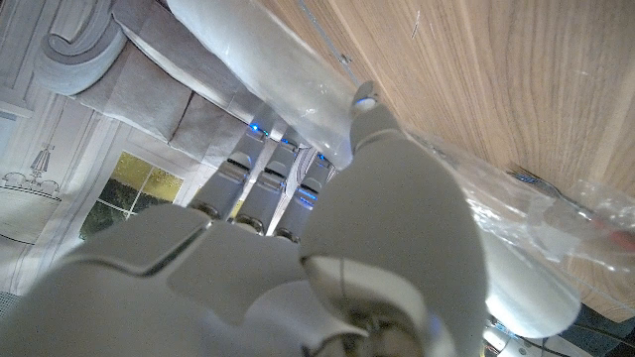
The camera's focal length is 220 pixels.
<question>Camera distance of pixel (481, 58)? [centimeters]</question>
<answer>About 22.0 centimeters.</answer>
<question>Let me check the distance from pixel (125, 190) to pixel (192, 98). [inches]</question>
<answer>About 11.1 inches.</answer>
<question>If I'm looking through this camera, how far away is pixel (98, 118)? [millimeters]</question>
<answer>About 514 millimeters.</answer>
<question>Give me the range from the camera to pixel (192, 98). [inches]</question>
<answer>About 23.5 inches.</answer>
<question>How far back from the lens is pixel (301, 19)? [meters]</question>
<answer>About 0.409 meters.</answer>
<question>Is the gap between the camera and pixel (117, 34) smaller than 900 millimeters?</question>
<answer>Yes.</answer>
